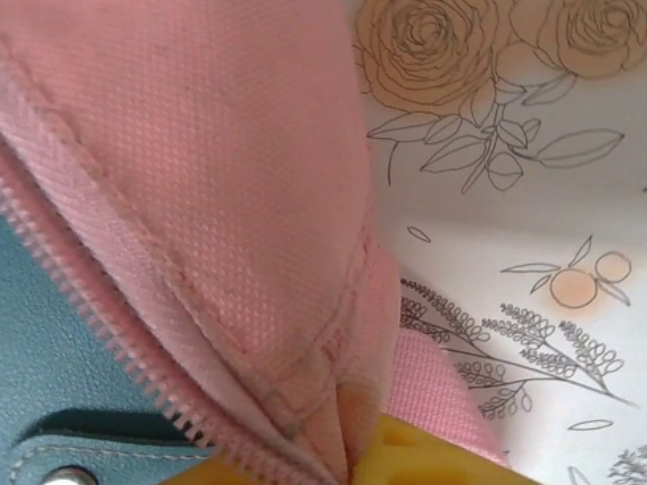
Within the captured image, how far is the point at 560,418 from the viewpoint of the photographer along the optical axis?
141mm

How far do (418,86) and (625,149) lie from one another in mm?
55

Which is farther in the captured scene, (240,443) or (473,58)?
(473,58)

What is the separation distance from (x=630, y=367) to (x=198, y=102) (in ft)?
0.43

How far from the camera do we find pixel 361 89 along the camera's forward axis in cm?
14.1

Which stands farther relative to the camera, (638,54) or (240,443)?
(638,54)

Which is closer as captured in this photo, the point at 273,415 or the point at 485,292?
the point at 273,415

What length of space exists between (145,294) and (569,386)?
4.82 inches

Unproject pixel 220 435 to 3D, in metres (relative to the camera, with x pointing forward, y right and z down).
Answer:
(0.065, -0.013, 0.024)

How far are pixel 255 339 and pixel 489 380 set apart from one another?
0.328ft

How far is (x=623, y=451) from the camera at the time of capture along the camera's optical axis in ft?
0.45

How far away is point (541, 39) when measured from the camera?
12.9 cm

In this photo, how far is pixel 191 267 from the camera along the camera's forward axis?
62mm

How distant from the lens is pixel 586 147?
0.13 metres

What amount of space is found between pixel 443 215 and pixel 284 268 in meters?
0.08

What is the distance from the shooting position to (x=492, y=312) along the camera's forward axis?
0.14m

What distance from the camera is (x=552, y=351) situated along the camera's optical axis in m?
0.14

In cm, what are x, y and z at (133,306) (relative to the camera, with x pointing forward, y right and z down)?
(6.2, -2.3, 0.8)

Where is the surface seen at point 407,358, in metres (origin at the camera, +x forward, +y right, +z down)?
(0.130, 0.021, 0.029)

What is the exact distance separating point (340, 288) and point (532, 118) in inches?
3.25

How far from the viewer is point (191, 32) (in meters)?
0.07
